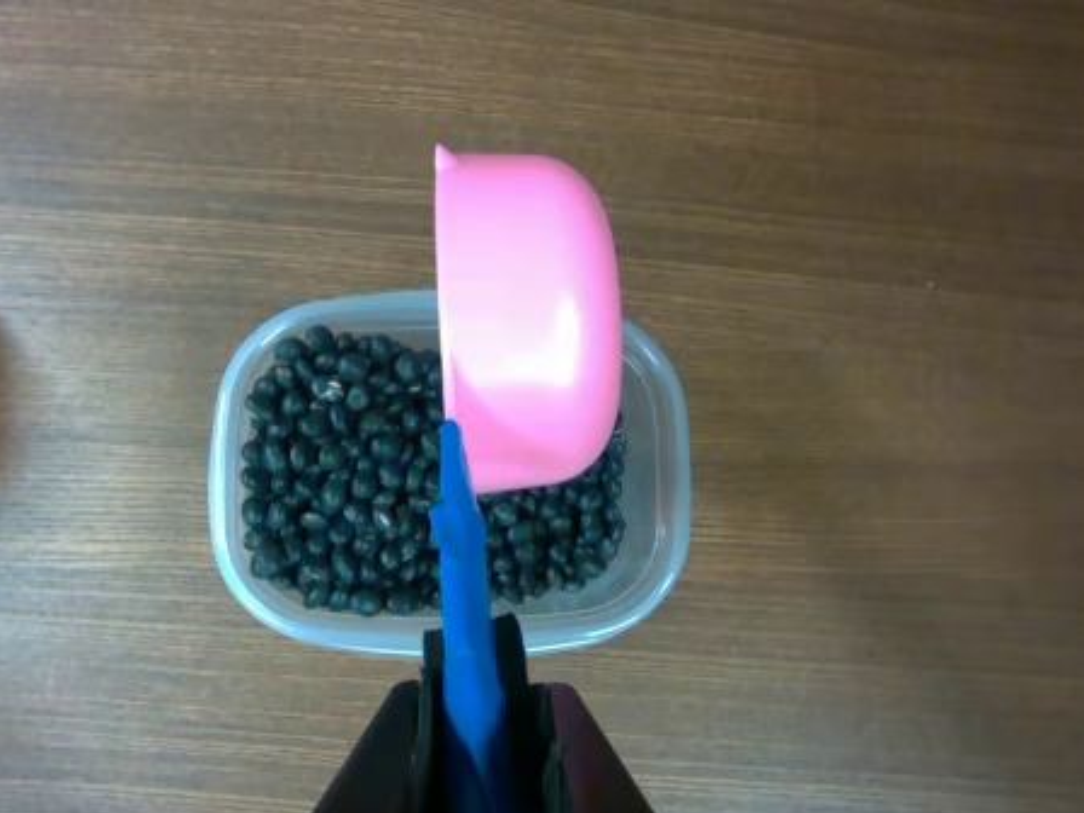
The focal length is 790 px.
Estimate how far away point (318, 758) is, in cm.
31.6
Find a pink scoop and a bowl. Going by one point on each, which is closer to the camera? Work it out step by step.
Pink scoop: at (531, 325), depth ≈ 13.6 cm
Bowl: at (579, 618), depth ≈ 26.0 cm
Comparison: 13.6 < 26.0
Answer: pink scoop
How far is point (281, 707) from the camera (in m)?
0.318
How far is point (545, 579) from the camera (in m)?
0.299
